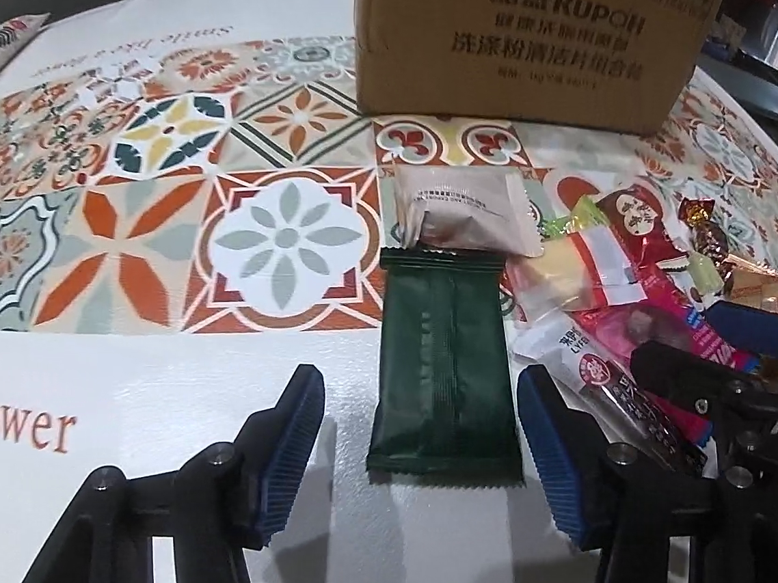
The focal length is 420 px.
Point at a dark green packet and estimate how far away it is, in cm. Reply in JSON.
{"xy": [446, 417], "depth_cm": 13.6}
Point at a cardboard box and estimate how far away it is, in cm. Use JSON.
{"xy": [502, 3], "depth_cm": 19.1}
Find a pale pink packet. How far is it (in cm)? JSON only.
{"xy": [450, 207], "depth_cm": 17.1}
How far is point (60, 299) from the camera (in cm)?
14.7
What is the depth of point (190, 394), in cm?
13.5
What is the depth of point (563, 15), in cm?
19.7
